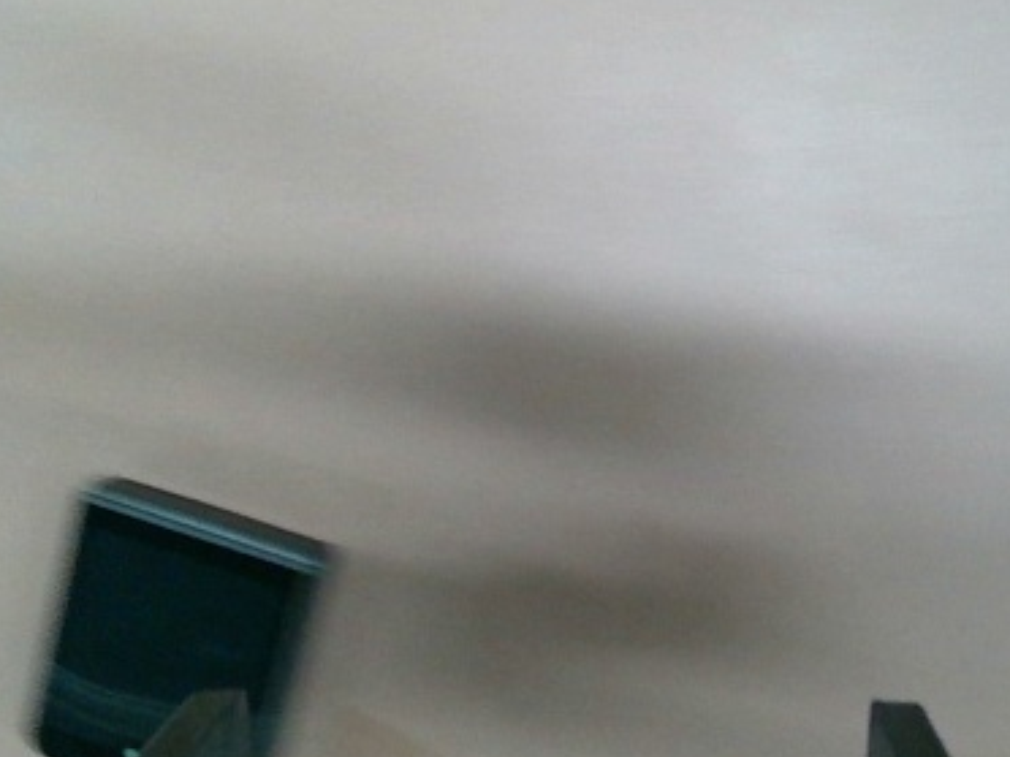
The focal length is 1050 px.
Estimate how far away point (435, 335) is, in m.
0.298
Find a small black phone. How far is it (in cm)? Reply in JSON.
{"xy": [172, 622], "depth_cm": 29.7}
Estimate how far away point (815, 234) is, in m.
0.288
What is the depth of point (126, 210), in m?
0.301
